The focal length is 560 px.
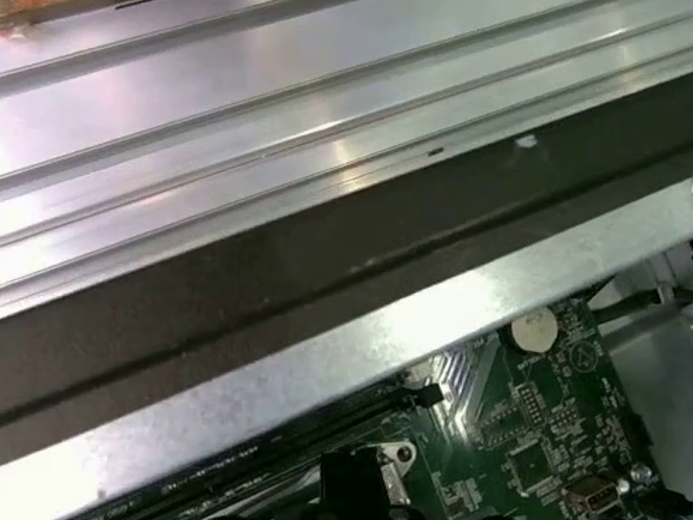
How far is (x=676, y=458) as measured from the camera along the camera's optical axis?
25.0cm

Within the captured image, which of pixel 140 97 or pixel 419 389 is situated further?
pixel 140 97

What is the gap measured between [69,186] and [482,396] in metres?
0.180

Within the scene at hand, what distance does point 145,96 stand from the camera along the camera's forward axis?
22.4cm

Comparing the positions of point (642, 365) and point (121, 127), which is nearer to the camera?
point (121, 127)

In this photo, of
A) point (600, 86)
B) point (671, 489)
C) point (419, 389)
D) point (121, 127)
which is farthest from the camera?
point (600, 86)

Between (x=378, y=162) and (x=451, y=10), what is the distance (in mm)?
86

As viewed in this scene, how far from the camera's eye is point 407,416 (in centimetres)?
20.9

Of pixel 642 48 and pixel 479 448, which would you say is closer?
pixel 479 448

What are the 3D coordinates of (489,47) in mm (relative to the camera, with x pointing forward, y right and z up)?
(271, 69, 102)

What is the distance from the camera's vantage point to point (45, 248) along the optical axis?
0.207 m

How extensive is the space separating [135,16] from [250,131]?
67 mm

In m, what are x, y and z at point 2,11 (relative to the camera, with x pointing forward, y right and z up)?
(0.205, -0.132, 0.095)

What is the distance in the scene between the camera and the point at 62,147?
0.699 ft

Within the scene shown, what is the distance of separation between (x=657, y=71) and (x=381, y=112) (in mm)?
146

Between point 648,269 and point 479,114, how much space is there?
0.106 metres

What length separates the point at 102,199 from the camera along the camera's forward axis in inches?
8.54

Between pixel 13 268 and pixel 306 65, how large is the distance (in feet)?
0.474

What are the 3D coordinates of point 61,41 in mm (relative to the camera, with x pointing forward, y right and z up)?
(217, -115, 88)

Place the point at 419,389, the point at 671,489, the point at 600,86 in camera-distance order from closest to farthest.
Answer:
the point at 419,389, the point at 671,489, the point at 600,86

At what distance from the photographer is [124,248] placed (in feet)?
0.697

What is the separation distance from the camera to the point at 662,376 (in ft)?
0.834

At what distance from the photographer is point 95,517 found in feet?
0.580
